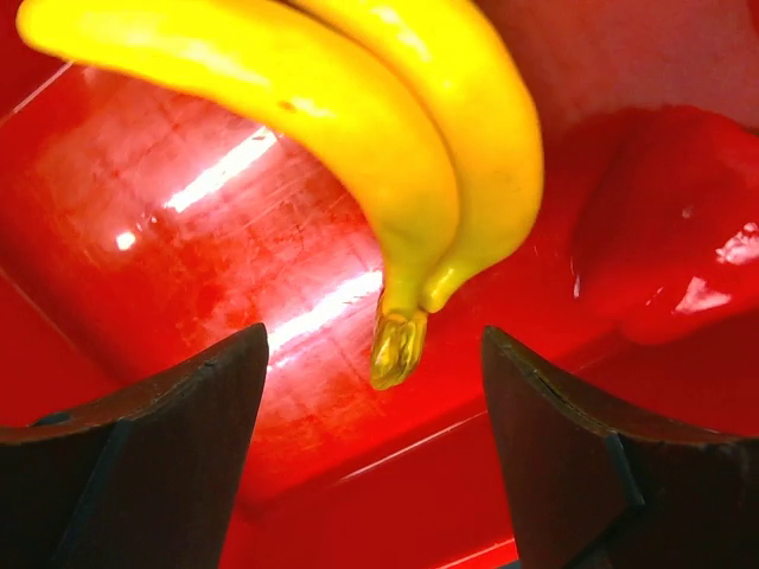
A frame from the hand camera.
The lateral move that lines the hand up with the yellow banana near column 391, row 142 is 0.6 centimetres right.
To be level with the yellow banana near column 391, row 142, the gripper must still advance 4.2 centimetres.
